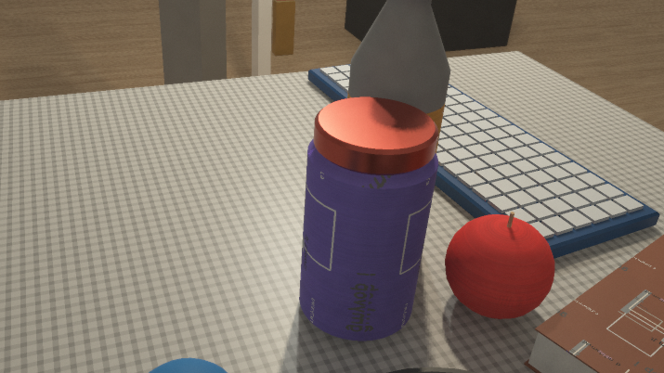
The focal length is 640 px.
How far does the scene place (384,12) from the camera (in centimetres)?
37.4

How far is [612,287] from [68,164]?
42.3 centimetres

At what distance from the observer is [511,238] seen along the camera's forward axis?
1.244 feet

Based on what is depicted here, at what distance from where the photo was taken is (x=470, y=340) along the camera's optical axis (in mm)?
389

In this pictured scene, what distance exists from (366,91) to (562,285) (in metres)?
0.194

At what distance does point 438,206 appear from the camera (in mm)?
514

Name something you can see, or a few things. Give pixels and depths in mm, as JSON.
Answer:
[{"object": "jar", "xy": [366, 215], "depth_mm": 327}, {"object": "keyboard", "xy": [517, 174], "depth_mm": 534}]

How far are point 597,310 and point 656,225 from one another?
17.3cm

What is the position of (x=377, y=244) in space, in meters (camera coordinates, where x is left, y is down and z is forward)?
(-0.024, 0.031, 0.337)

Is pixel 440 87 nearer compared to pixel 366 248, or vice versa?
pixel 366 248

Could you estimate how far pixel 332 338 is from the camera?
382mm

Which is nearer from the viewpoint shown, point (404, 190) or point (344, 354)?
point (404, 190)

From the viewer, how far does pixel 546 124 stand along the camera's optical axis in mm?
659

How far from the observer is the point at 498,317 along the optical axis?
0.390 metres

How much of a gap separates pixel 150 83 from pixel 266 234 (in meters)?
2.405

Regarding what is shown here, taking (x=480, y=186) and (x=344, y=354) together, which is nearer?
(x=344, y=354)

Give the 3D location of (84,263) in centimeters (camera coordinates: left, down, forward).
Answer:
(16.7, 5.1, 42.4)

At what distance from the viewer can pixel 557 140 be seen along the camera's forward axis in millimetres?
630
